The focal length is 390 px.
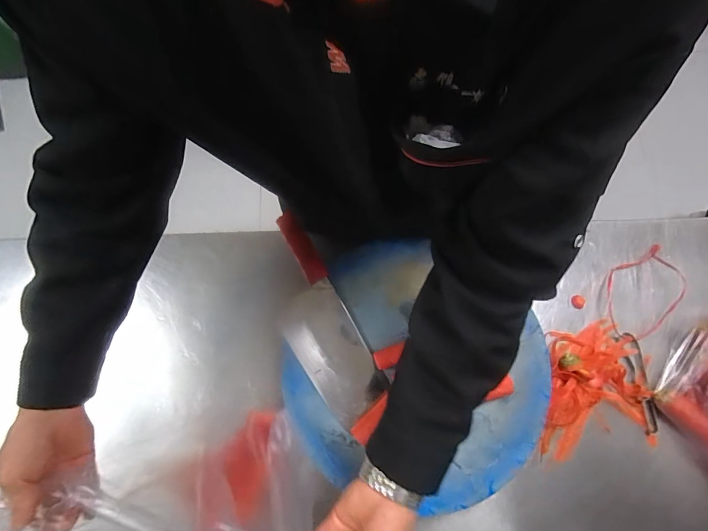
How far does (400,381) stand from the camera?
38.3cm

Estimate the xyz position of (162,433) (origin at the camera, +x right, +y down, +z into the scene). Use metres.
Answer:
(-0.323, 0.282, 0.653)

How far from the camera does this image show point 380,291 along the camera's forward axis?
0.624m

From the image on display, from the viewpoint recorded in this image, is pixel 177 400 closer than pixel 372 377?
No

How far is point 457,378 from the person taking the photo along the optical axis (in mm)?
348

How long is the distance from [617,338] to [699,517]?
31.2 centimetres

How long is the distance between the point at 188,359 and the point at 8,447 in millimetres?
296

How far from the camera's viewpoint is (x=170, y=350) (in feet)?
2.263

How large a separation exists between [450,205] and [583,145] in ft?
0.404

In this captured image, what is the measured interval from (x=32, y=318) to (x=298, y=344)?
33.3cm

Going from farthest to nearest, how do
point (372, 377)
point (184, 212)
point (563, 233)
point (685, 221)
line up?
point (685, 221) → point (372, 377) → point (184, 212) → point (563, 233)

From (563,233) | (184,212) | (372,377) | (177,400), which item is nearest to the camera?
(563,233)

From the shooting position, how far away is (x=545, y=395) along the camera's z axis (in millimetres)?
598

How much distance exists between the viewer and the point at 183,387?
66.5 centimetres

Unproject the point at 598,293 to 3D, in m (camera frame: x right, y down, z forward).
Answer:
(0.437, 0.051, 0.693)

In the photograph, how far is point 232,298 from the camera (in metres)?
0.691

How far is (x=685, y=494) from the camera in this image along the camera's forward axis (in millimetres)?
650

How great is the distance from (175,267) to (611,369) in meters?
0.773

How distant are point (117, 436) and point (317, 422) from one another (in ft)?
1.124

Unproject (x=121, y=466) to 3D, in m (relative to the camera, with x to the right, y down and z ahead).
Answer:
(-0.375, 0.323, 0.625)

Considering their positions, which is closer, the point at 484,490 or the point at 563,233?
the point at 563,233

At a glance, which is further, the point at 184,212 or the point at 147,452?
the point at 147,452

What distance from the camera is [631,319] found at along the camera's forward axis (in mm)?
678
